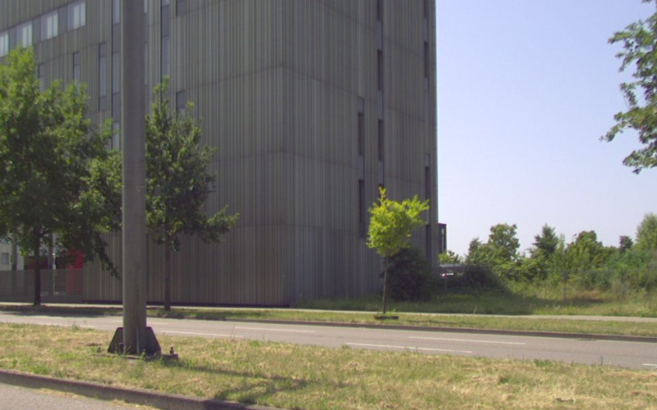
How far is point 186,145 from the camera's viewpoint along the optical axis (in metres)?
31.3

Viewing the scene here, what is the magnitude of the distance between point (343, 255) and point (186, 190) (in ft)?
40.0

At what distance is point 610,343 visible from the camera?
16.2m

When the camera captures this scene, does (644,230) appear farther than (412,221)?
Yes

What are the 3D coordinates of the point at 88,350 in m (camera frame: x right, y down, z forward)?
(-3.83, 2.26, 10.69)

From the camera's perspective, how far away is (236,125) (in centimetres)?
3680

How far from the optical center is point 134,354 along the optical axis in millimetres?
9237

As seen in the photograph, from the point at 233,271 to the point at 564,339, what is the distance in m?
21.8

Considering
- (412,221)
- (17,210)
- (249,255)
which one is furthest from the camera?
(249,255)

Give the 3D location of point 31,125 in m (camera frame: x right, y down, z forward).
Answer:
(-13.79, -3.61, 31.61)

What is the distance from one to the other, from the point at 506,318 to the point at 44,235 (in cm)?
2400

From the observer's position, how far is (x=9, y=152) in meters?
31.8

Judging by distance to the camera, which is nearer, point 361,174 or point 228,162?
point 228,162

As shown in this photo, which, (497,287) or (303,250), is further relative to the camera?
(497,287)

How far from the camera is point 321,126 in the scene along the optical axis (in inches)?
1503

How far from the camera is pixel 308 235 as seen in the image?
3631cm

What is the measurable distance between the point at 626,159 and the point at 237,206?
853 inches

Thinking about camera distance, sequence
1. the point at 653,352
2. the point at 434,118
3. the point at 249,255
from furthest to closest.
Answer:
the point at 434,118 > the point at 249,255 > the point at 653,352

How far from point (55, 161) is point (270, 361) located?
2795cm

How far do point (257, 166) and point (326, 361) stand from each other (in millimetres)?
26906

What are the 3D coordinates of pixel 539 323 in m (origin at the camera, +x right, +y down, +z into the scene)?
(6.57, 3.62, 21.90)

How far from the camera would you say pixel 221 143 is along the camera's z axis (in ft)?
123

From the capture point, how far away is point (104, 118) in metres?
43.2
